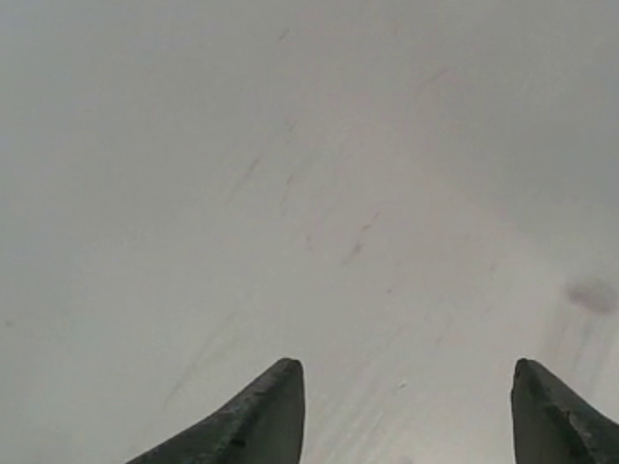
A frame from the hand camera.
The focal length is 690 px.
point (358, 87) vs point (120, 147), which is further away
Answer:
Point (120, 147).
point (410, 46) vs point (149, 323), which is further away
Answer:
Point (149, 323).
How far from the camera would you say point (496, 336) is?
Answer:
Around 0.204 m.
